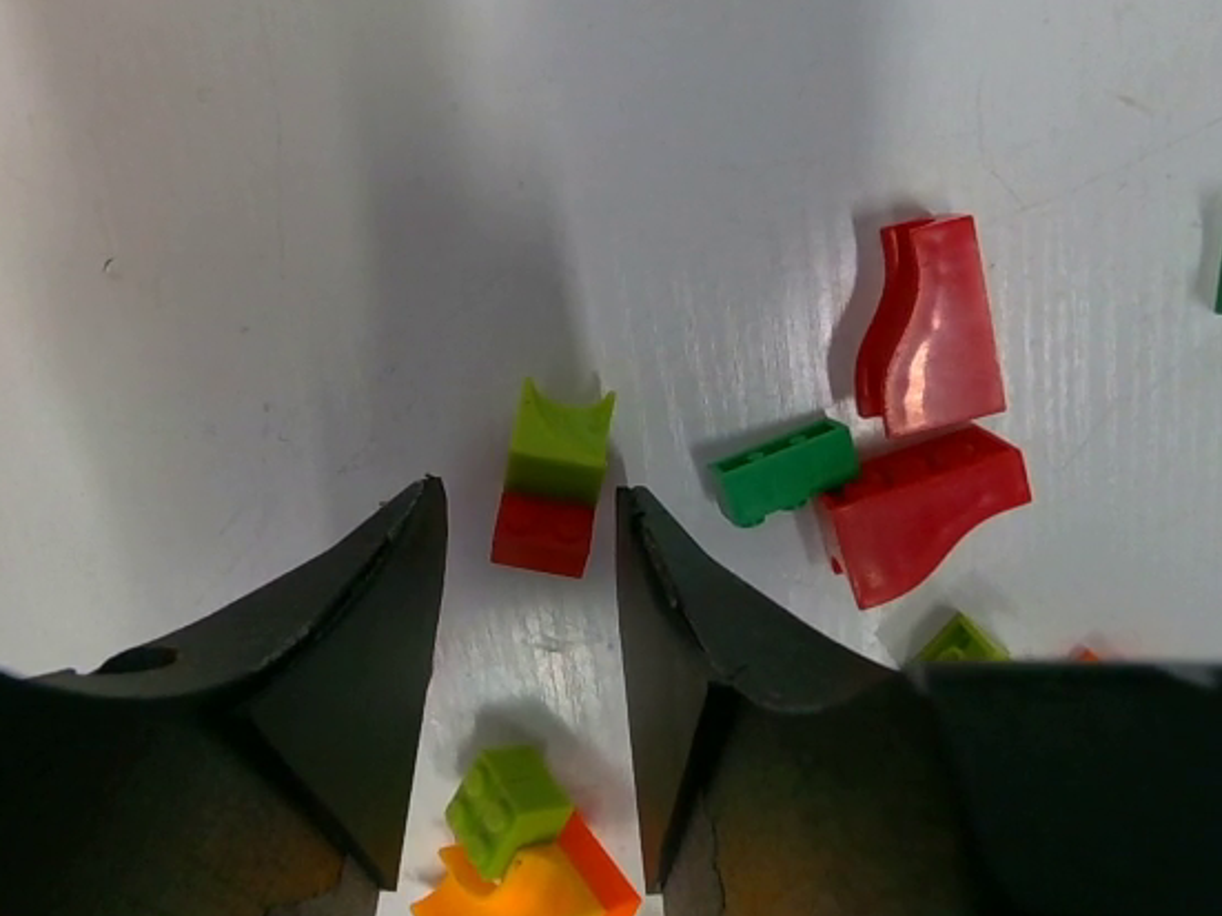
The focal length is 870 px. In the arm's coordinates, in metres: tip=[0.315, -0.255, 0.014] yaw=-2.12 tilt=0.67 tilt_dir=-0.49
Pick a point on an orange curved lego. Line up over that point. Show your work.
Orange curved lego: at (544, 892)
Going straight down, the gripper lands at: (528, 503)
Error right in the picture ≈ 0.004 m
Error up in the picture ≈ -0.068 m
Picture right, in the arm's axes = (cos(yaw), sin(yaw)) = (cos(-2.12), sin(-2.12)) = (-0.522, -0.853)
Picture up, in the arm's axes = (-sin(yaw), cos(yaw)) = (0.853, -0.522)
Move = error right * picture right + error up * picture up = 0.004 * (-0.522, -0.853) + (-0.068) * (0.853, -0.522) = (-0.060, 0.032) m
New position = tip + move = (0.315, -0.255) + (-0.060, 0.032) = (0.255, -0.223) m
Distance to move = sqrt((-0.060)^2 + 0.032^2) = 0.068 m
Lined up before the move (within 0.02 m)? 0.068 >= 0.02, so no
